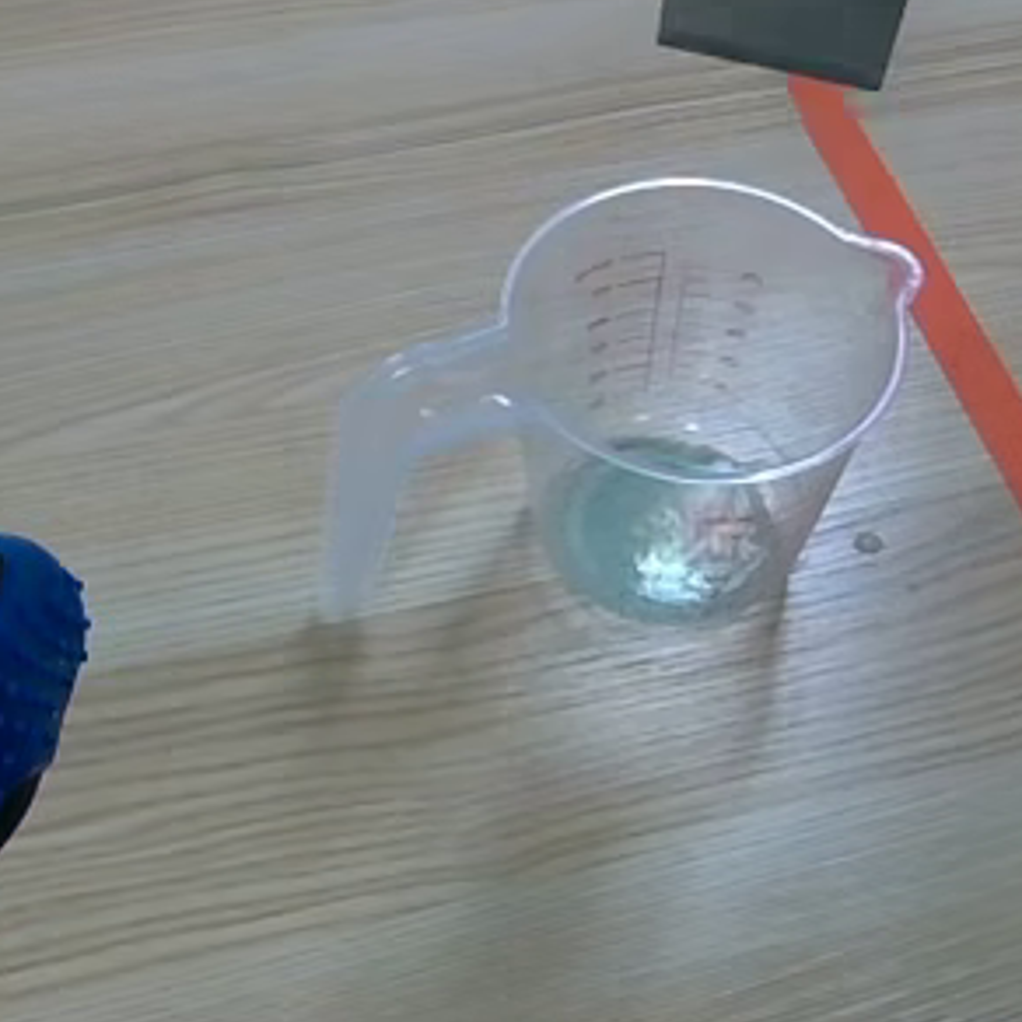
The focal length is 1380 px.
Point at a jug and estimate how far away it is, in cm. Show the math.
Position in the image: (691, 355)
Endpoints: (619, 613), (623, 186)
Span in pixels = √((623 − 619)² + (613 − 186)²) = 427 px
Real span ≈ 11.1 cm
Distance = focal length × real span ÷ span in pixels = 1380 × 11.1 ÷ 427 = 35.9 cm
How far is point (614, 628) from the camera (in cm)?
37.6
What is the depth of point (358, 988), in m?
0.32
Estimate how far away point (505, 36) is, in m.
0.51
